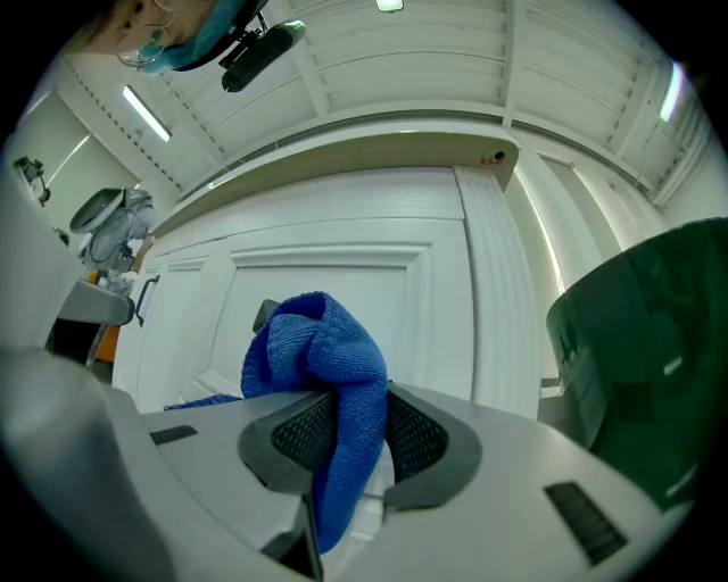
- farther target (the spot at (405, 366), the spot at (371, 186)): the spot at (371, 186)
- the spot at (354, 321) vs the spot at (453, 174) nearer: the spot at (354, 321)
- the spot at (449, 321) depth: 11 centimeters
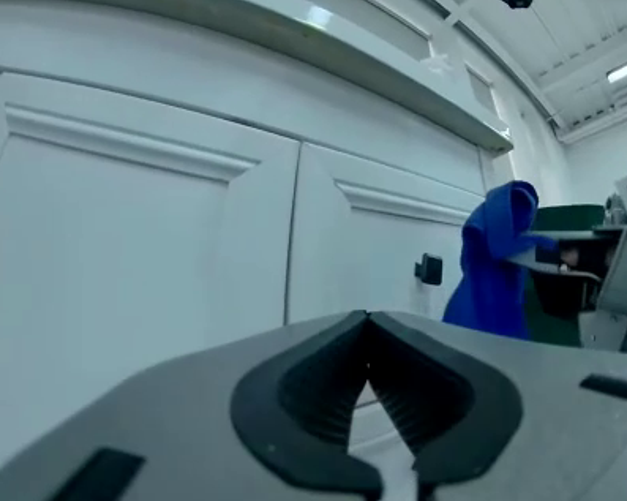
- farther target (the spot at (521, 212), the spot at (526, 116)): the spot at (526, 116)
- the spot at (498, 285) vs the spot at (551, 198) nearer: the spot at (498, 285)
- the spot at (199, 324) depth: 16 centimeters
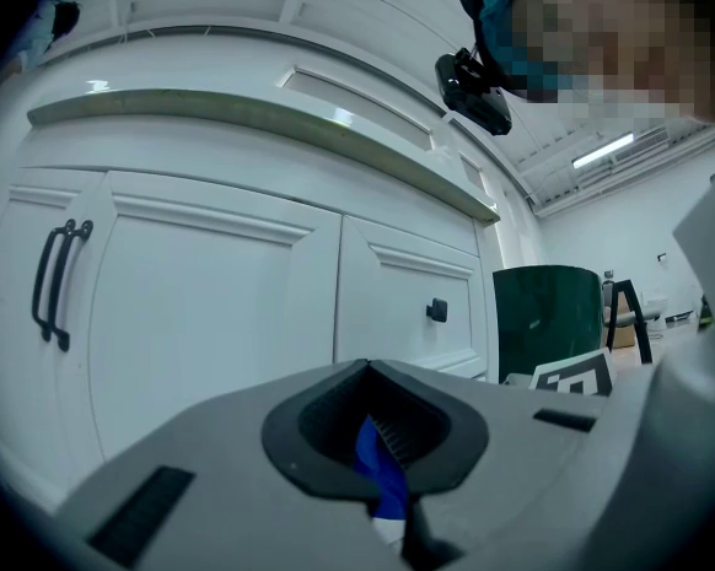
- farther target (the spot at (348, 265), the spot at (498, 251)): the spot at (498, 251)
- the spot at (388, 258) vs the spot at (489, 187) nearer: the spot at (388, 258)
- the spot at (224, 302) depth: 15 centimeters
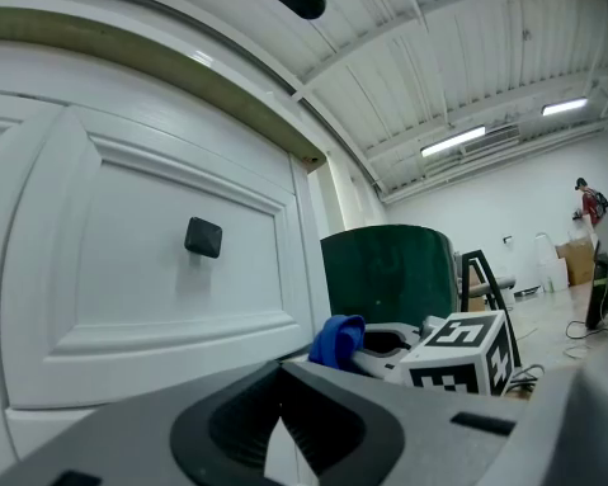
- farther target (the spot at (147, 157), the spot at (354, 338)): the spot at (354, 338)
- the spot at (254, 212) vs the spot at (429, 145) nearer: the spot at (254, 212)
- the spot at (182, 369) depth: 10 centimeters
